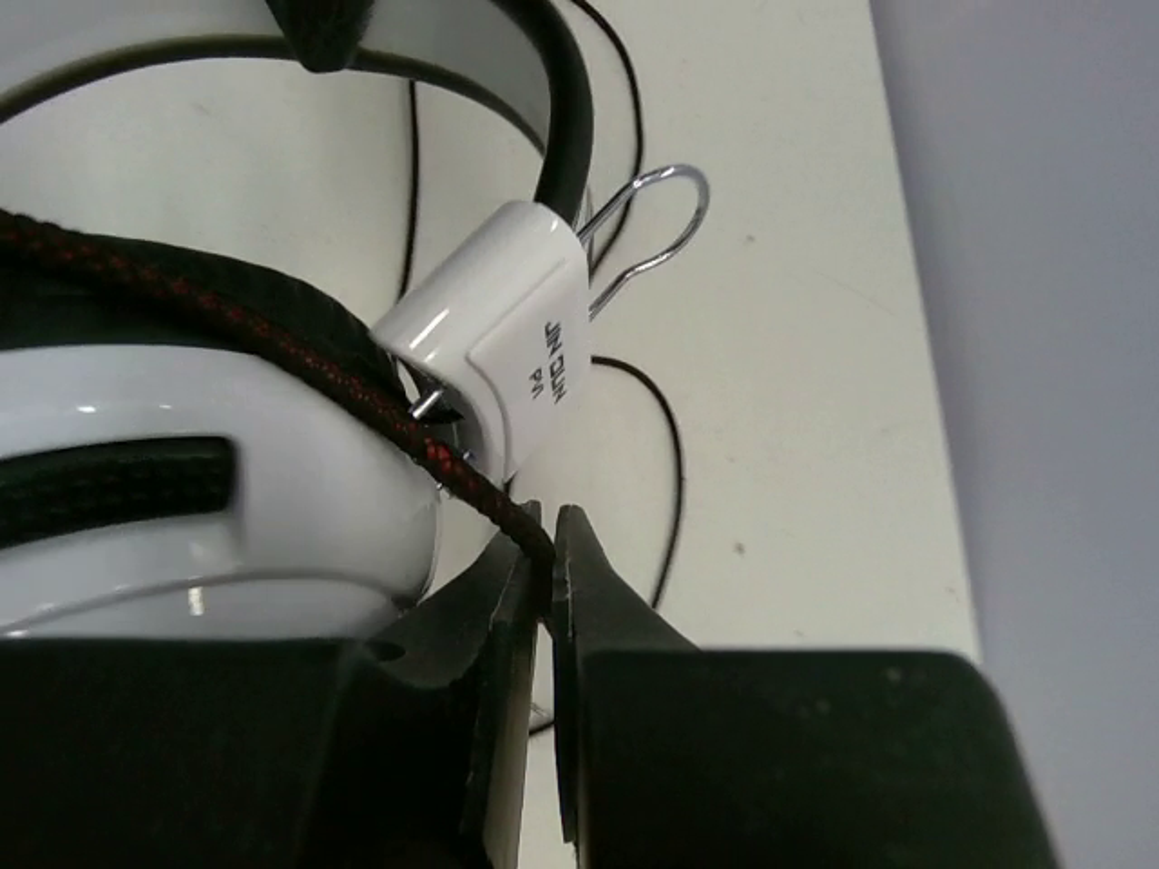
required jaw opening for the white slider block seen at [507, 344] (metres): 0.03
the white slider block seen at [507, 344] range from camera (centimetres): 10
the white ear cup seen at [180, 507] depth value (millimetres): 81
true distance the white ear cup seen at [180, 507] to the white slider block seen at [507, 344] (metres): 0.05
